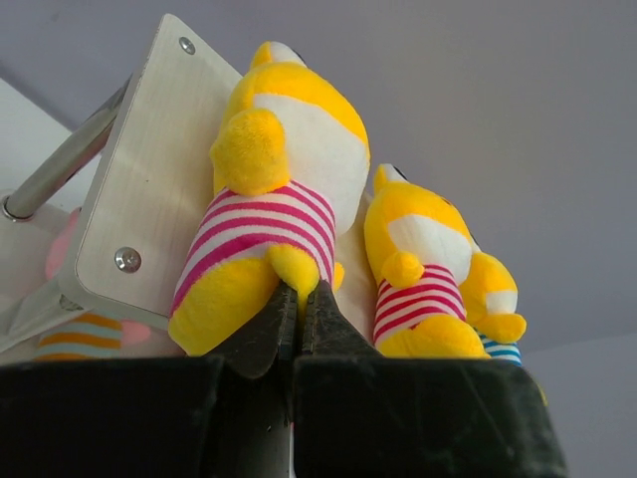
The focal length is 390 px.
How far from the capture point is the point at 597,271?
0.637m

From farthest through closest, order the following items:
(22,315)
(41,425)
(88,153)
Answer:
(88,153) > (22,315) > (41,425)

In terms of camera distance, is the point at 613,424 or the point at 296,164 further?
the point at 613,424

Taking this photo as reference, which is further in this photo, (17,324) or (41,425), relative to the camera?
(17,324)

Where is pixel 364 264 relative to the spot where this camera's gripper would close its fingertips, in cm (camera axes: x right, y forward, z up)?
(4.4, 19.5, -0.1)

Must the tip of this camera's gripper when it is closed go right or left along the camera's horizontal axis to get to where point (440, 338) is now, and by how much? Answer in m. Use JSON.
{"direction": "right", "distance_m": 0.087}

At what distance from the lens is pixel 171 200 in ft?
0.646

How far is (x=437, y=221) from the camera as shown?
0.317 metres

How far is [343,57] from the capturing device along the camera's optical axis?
0.426 m

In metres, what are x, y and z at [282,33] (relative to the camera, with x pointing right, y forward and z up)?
(-0.042, 0.414, 0.226)

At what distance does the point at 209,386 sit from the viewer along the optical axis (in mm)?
36

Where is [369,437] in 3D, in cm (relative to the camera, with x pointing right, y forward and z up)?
(0.4, 3.0, -1.5)

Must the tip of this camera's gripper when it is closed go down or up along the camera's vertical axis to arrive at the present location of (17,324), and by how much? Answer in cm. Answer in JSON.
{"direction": "down", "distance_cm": 2.8}

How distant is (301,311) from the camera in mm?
111

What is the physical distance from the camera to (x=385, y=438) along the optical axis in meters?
0.030

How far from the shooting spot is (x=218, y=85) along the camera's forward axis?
0.261m

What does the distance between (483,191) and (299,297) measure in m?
0.490

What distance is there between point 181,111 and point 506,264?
58.7cm

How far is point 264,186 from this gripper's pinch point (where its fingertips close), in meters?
0.043

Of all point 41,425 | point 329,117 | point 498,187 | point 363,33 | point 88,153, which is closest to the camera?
point 41,425

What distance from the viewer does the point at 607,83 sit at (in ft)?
1.357

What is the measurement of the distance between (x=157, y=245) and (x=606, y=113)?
498 mm

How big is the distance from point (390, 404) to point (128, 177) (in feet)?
0.600

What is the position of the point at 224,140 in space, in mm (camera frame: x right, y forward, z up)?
(-37, 150, 40)

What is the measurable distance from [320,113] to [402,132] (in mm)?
330

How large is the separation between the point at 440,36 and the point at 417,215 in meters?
0.216

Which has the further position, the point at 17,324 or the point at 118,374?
the point at 17,324
